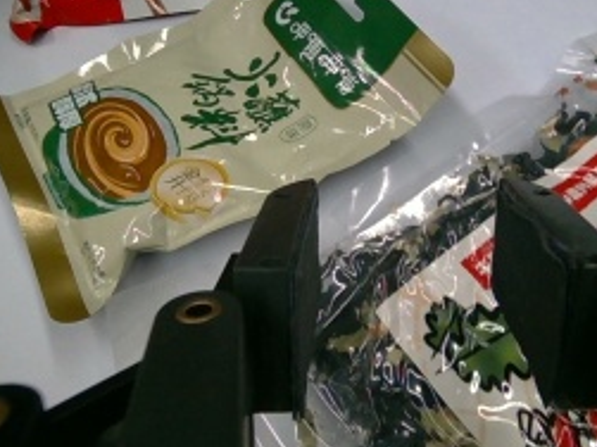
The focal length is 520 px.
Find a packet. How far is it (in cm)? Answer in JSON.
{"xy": [250, 98], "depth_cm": 23.4}
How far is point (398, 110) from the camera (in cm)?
21.1
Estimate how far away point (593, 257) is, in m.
0.07
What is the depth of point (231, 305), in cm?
6.9
